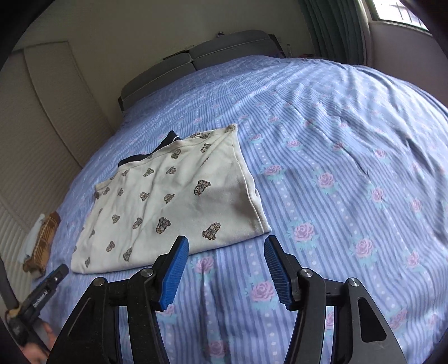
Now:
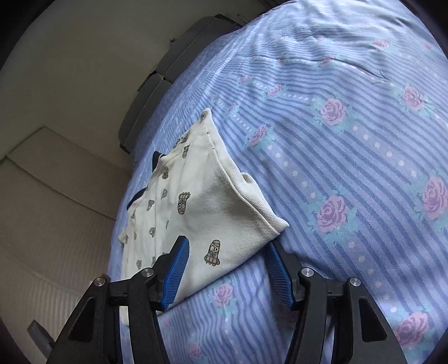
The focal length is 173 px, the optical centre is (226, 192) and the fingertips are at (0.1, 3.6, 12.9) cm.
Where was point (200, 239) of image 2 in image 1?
[204, 219]
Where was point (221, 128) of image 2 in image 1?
[242, 147]
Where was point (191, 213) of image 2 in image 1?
[205, 197]
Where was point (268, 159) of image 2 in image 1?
[274, 188]
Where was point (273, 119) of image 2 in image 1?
[286, 165]
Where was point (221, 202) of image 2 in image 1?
[233, 200]
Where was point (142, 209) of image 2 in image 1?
[137, 172]
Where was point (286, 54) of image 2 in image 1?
[314, 120]
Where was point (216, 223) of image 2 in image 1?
[222, 212]
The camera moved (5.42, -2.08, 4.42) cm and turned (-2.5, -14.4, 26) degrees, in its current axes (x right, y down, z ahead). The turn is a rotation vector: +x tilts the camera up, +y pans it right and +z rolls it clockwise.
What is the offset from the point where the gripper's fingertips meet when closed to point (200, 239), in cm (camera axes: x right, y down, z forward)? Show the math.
Same point in image 1: (204, 219)
Lens distortion: small
With the camera's turn undone = (204, 219) rotated by (2.5, 14.4, -26) degrees = (259, 209)
Disparity in x = 259 - 200 = 59 px
Pixels from centre = 259 - 226 = 33 px
Depth = (focal length * move right - pixels from centre * move ahead) / disparity = (173 * 5.42 - 33 * 4.42) / 59 = (937.66 - 145.86) / 59 = 791.8 / 59 = 13.4 cm
Right of the camera = (x - centre x) * depth / focal length = (200 - 226) * 13.4 / 173 = -2.0 cm
Down from the camera = (y - centre y) * depth / focal length = (239 - 192) * 13.4 / 173 = 3.6 cm
Offset = (right, down, depth) - fingertips = (-2.0, 3.6, 13.4) - (0.1, 3.6, 12.9) = (-2.1, 0.0, 0.5) cm
If I closed now, would that point be between the fingertips? maybe
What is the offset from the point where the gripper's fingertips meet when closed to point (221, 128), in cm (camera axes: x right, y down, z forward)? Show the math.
Same point in image 1: (242, 147)
Lens distortion: small
With the camera's turn undone = (242, 147) rotated by (2.5, 14.4, -26) degrees = (262, 124)
Disparity in x = 262 - 221 = 41 px
Pixels from centre = 262 - 226 = 36 px
Depth = (focal length * move right - pixels from centre * move ahead) / disparity = (173 * 5.42 - 36 * 4.42) / 41 = (937.66 - 159.12) / 41 = 778.54 / 41 = 19.0 cm
Right of the camera: about -0.6 cm
Down from the camera: about -7.4 cm
Offset = (right, down, depth) - fingertips = (-0.6, -7.4, 19.0) - (0.1, 3.6, 12.9) = (-0.7, -11.0, 6.1) cm
If I closed now, would that point be between the fingertips? no
